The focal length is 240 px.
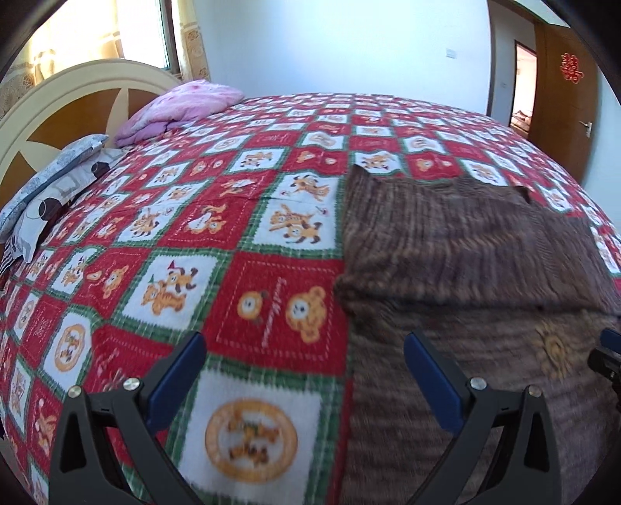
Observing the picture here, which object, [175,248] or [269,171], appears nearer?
[175,248]

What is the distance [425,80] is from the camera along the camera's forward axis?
1.405m

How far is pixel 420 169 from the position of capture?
30.3 centimetres

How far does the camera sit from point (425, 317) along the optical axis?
0.456ft

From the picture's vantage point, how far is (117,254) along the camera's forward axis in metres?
0.213

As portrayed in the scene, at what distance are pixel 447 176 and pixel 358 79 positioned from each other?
76.30 inches

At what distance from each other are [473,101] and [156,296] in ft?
8.591

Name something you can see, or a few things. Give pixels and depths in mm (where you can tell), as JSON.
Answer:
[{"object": "folded pink quilt", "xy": [182, 104], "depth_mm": 742}, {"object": "curtained window", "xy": [97, 35]}, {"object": "wooden door", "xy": [562, 89]}, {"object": "large bed", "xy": [271, 217], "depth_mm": 233}, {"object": "cream headboard", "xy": [78, 101]}, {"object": "blanket", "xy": [232, 217], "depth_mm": 236}]

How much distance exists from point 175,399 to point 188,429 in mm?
55

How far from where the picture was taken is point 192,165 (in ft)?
1.250

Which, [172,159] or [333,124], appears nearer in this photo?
[172,159]

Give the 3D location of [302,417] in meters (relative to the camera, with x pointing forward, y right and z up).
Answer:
(0.108, -0.001, -0.083)

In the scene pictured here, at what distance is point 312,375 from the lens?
0.414 ft

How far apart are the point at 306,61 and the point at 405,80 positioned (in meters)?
0.873

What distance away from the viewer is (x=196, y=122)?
0.723 m

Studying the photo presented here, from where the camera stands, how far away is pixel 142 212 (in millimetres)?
273

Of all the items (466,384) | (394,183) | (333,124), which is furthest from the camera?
(333,124)

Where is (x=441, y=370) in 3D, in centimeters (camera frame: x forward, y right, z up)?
(7.1, 5.1, -3.9)
